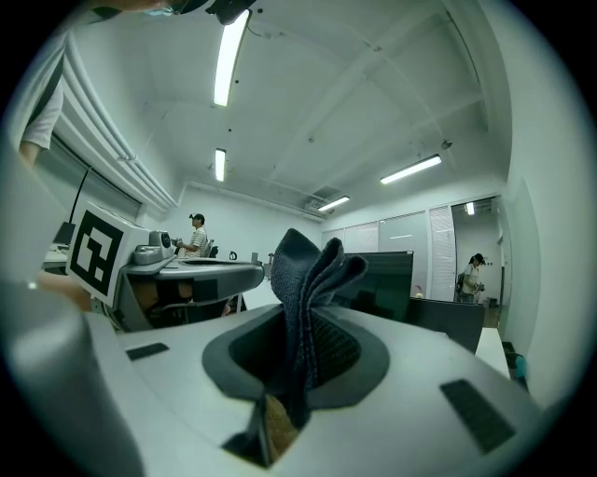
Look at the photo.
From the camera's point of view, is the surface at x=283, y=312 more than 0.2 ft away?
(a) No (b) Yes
(b)
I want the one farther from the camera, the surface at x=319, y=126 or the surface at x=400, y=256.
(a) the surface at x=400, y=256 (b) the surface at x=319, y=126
(b)
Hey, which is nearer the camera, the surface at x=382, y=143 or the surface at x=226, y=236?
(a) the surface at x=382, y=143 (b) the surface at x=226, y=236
(a)
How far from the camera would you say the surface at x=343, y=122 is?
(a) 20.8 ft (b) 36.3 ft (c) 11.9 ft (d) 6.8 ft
(d)
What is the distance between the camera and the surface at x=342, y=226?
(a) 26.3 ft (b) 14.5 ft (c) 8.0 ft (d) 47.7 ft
(b)
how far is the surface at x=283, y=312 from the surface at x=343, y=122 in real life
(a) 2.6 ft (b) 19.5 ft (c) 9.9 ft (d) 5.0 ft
(c)
